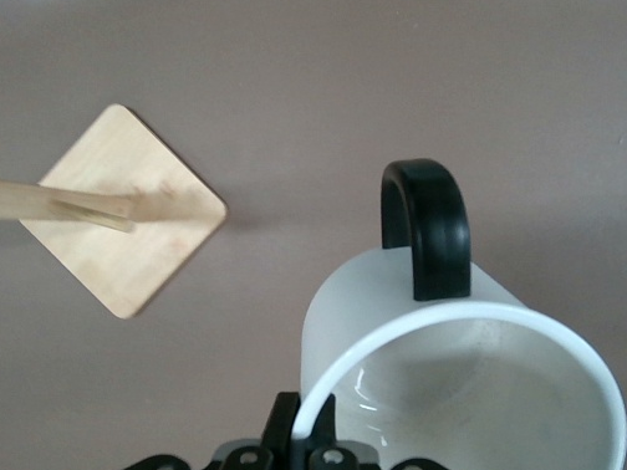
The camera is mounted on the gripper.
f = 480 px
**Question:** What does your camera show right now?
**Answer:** My camera shows a white cup with a black handle by my gripper, and a wooden stand with a square base on a plain greyish-brown surface.

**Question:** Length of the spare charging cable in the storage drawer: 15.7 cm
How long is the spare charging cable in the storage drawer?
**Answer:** The spare charging cable is 15.7 cm long.

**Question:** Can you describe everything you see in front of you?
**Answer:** I see a white cup with a black handle at the lower right, held close to my black gripper at the bottom of the view. To the left, a light wooden stand with a square base and a post sits on a plain greyish-brown surface.

**Question:** Give me the depth of the black loop handle at 426,228.
**Answer:** 12.4 cm

